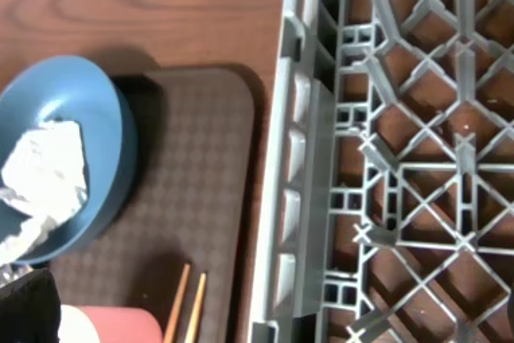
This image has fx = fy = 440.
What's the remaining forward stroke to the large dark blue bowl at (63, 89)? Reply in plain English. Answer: Along the gripper's pointing direction, the large dark blue bowl at (63, 89) lies ahead of the fingertips by 37.3 cm.
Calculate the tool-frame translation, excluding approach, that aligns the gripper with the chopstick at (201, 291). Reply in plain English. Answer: To line the gripper up with the chopstick at (201, 291) in its own frame, it should move 7.4 cm left and 19.1 cm down.
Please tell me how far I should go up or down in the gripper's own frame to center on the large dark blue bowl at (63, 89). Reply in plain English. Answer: The up/down move of the end effector in its own frame that lines it up with the large dark blue bowl at (63, 89) is 6.7 cm down.
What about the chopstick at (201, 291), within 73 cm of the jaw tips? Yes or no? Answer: Yes.
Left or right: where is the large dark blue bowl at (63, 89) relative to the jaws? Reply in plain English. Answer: In this image, the large dark blue bowl at (63, 89) sits on the gripper's left.
